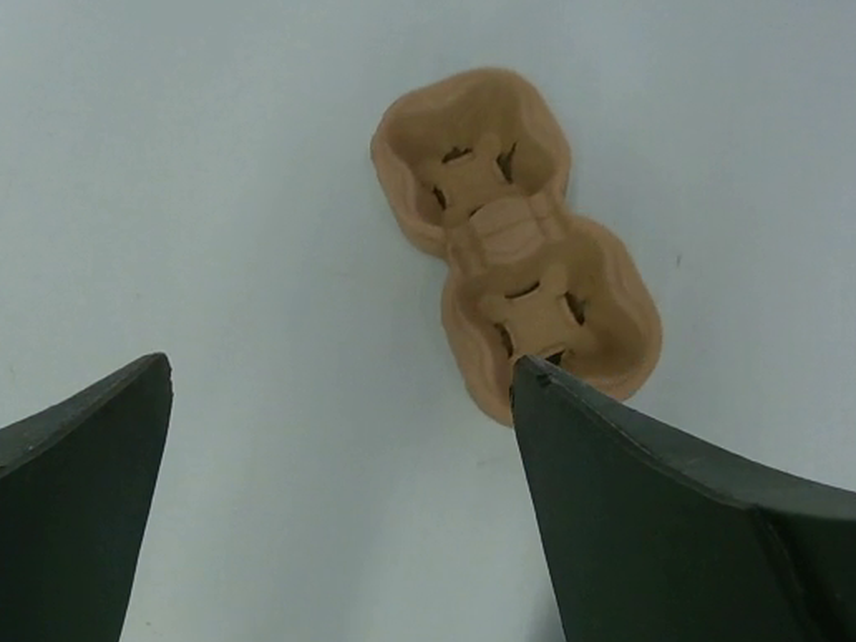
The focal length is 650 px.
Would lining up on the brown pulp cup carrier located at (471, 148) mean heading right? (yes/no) Yes
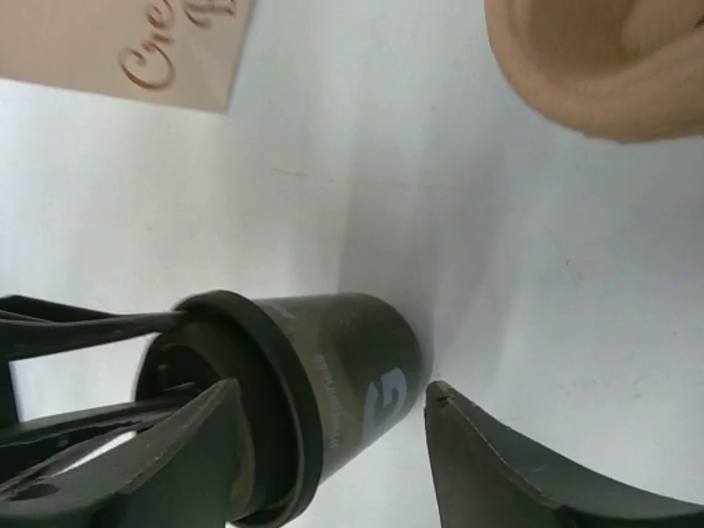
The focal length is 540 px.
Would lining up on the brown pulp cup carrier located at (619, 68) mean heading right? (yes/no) Yes
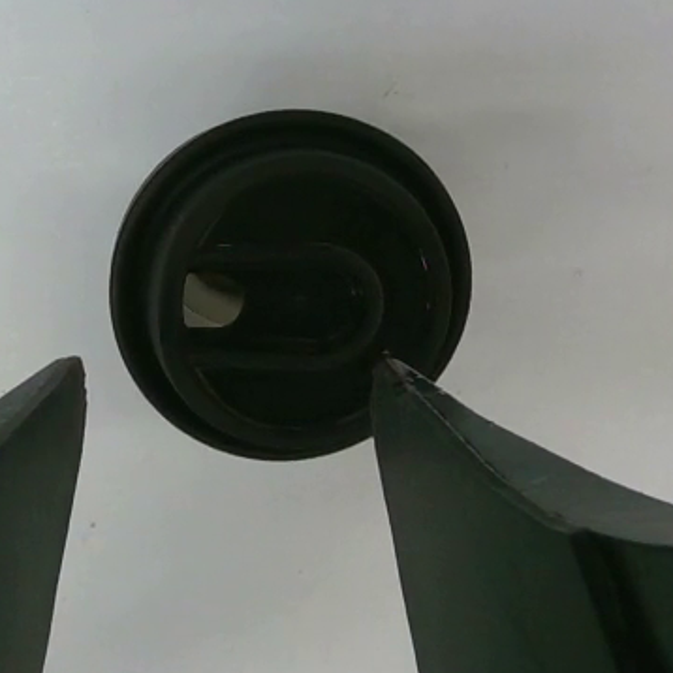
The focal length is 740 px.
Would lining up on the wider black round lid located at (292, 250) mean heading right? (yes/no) Yes
